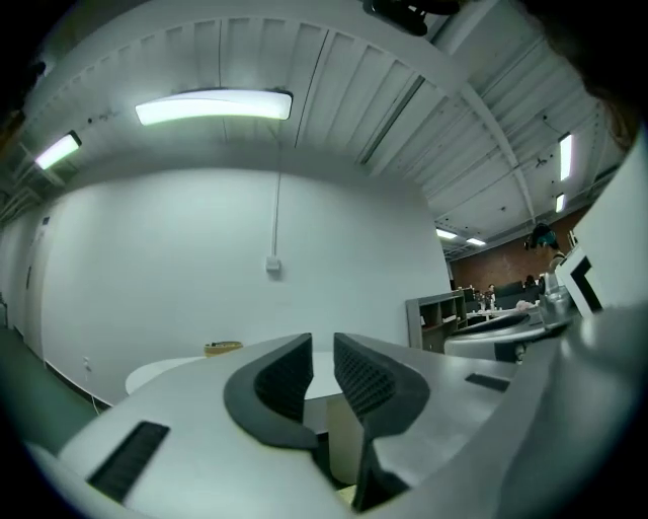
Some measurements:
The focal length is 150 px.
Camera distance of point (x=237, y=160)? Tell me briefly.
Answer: In this image, the depth of point (x=237, y=160) is roughly 94.9 cm.
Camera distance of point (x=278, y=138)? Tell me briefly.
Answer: In this image, the depth of point (x=278, y=138) is roughly 114.9 cm.
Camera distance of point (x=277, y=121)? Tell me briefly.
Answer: In this image, the depth of point (x=277, y=121) is roughly 116.3 cm.
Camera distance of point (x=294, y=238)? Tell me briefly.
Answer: In this image, the depth of point (x=294, y=238) is roughly 85.7 cm.
